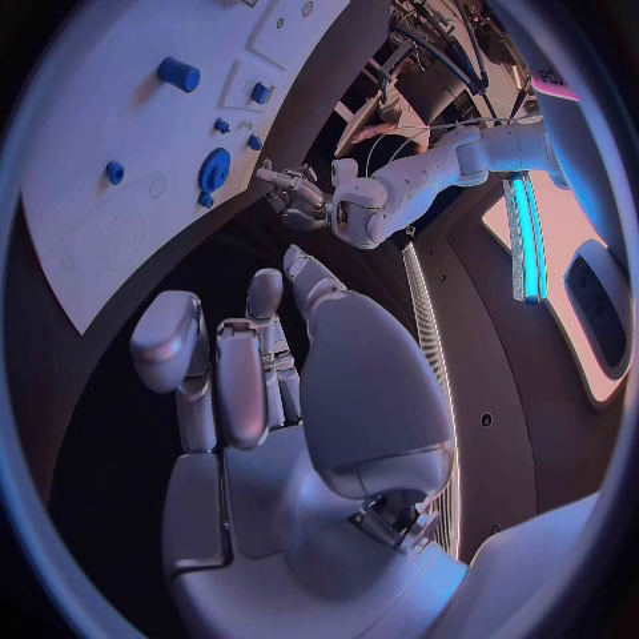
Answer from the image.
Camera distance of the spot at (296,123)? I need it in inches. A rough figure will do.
roughly 14 in

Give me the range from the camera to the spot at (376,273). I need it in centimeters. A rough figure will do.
roughly 179 cm

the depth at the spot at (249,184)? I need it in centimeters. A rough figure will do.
roughly 40 cm

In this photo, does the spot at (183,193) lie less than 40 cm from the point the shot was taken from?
yes

